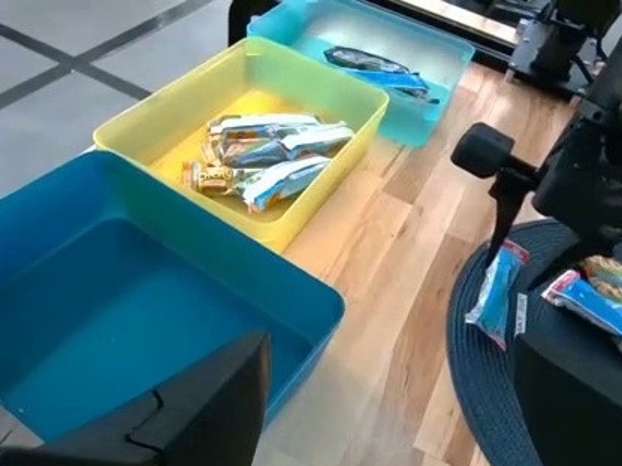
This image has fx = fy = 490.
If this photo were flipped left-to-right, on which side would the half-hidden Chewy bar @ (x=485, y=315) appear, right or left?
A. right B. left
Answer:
B
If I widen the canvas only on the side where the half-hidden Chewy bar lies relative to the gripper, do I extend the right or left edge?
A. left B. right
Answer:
B
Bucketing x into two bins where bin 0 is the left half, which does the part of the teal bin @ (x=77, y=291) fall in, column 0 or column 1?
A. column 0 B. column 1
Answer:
A
